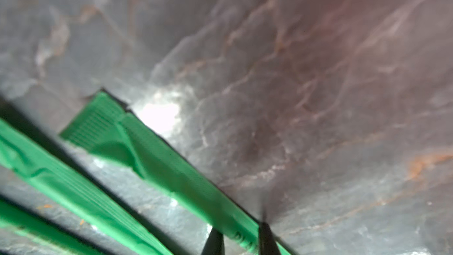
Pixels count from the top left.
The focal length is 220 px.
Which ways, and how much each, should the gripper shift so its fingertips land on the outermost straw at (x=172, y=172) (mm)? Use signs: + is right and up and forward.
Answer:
(-23, +41, -9)
